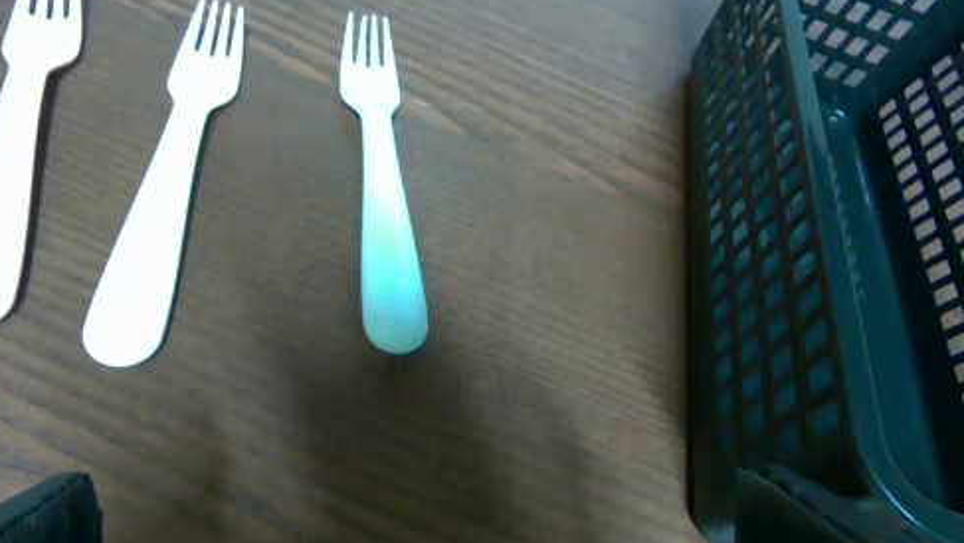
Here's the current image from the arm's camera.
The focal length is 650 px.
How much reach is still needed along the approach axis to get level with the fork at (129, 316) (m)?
About 0.101 metres, forward only.

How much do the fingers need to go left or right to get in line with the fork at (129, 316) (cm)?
My estimate is 9.2 centimetres to the left.

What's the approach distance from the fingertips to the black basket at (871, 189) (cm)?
Estimated 23.6 centimetres.

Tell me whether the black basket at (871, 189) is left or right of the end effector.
My answer: right.

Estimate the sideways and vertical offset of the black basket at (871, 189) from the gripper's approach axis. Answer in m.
Go 0.223 metres to the right and 0.032 metres down.

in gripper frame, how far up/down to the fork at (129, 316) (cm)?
The gripper's vertical error to the fork at (129, 316), expressed in its own frame, is 2.8 centimetres down.

